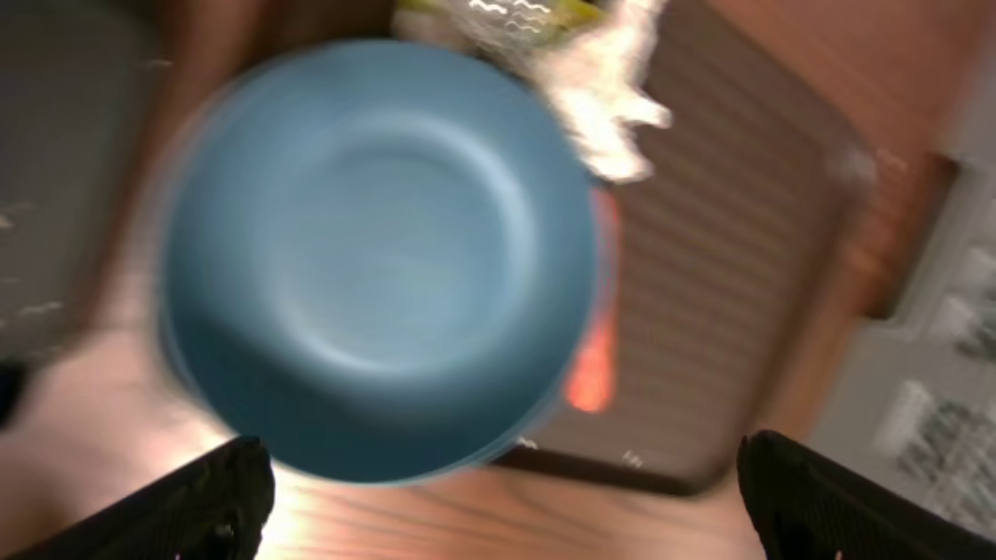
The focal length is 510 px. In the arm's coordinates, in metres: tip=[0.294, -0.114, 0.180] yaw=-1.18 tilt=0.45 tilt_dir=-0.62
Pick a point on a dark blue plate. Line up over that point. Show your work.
Dark blue plate: pixel (378, 293)
Spot straight below the gripper: (366, 271)
Error right in the image ≈ 0.006 m
Error up in the image ≈ -0.012 m
Image right, in the arm's axes = (cos(yaw), sin(yaw)) = (cos(-1.18), sin(-1.18)) = (0.381, -0.925)
Image up, in the arm's axes = (-sin(yaw), cos(yaw)) = (0.925, 0.381)
Move = error right × image right + error up × image up = 0.006 × (0.381, -0.925) + (-0.012) × (0.925, 0.381) = (-0.009, -0.010) m
Goal = tip + move = (0.294, -0.114) + (-0.009, -0.010) = (0.285, -0.124) m
Length of the move = √((-0.009)² + (-0.010)²) = 0.013 m
Lined up before the move (within 0.02 m)? 0.013 < 0.02, so yes
